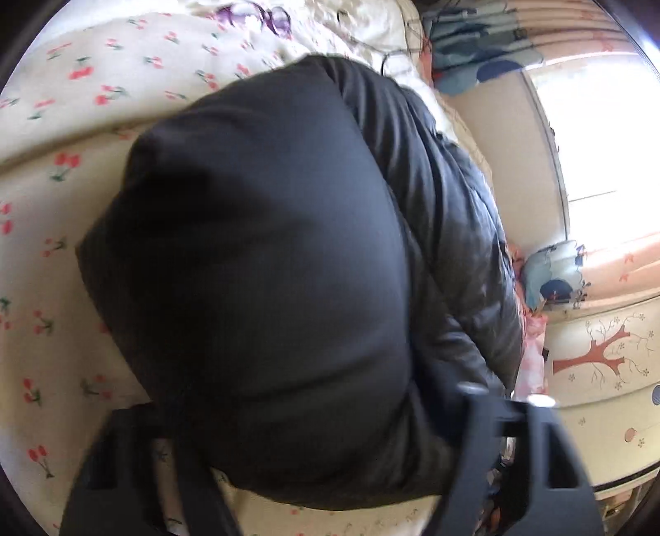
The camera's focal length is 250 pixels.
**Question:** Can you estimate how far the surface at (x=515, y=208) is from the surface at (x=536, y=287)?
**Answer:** 0.446 metres.

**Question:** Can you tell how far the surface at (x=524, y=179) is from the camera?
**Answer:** 0.846 metres.

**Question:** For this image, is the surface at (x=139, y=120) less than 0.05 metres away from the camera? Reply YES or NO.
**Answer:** NO.

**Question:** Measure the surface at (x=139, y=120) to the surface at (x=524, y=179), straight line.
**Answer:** 1.291 metres.

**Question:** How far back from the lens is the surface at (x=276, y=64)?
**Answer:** 0.172 metres.

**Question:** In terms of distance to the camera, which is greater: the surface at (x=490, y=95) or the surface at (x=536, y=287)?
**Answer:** The surface at (x=536, y=287).

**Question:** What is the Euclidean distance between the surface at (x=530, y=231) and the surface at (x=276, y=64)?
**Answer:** 1.384 metres.

